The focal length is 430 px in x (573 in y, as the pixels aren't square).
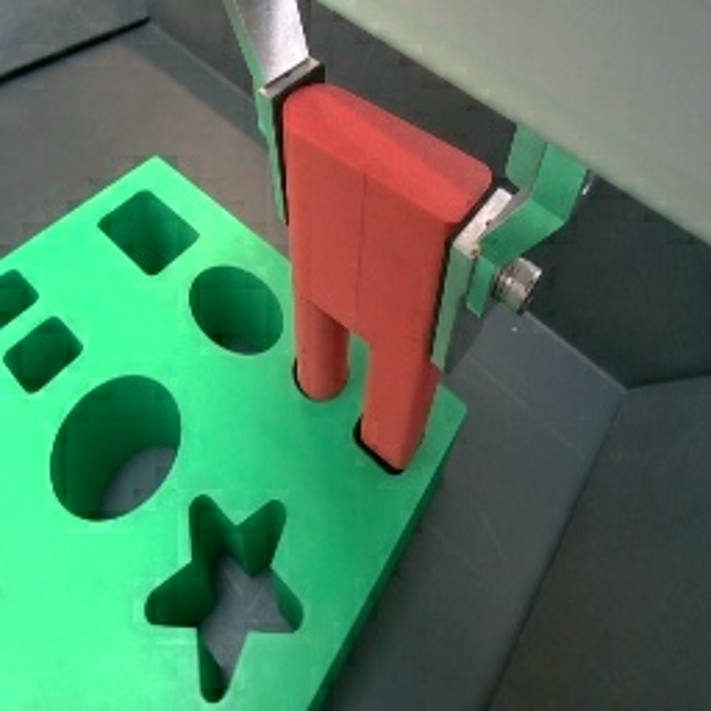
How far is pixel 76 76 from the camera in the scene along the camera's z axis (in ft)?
1.366

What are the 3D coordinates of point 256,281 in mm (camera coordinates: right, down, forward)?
(-50, -30, 238)

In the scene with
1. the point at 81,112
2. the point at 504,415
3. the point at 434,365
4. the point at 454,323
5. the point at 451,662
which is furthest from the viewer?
the point at 81,112

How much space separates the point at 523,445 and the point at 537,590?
0.203 ft

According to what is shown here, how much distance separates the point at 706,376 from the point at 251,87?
39.2 centimetres

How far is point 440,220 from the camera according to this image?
4.14 inches

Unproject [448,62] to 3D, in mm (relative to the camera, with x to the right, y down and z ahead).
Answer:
(18, -39, 77)

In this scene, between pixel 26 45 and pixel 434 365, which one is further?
pixel 26 45

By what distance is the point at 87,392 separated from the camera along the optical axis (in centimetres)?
19.5

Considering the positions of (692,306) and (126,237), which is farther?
(126,237)

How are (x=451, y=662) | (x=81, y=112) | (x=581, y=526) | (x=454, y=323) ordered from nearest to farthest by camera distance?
(x=454, y=323) < (x=451, y=662) < (x=581, y=526) < (x=81, y=112)

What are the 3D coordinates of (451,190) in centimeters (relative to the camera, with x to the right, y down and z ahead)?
(2.6, -3.1, 10.7)

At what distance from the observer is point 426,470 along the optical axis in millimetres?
187

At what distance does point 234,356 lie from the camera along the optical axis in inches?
8.24

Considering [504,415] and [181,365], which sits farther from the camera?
[504,415]

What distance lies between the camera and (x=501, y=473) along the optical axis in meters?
0.244

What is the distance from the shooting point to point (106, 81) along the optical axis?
16.29 inches

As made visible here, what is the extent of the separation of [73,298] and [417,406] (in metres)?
0.181

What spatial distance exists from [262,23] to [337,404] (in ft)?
0.389

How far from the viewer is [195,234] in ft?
0.830

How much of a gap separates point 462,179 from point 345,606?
118mm

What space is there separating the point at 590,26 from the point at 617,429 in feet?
0.778

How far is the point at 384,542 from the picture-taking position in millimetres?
171
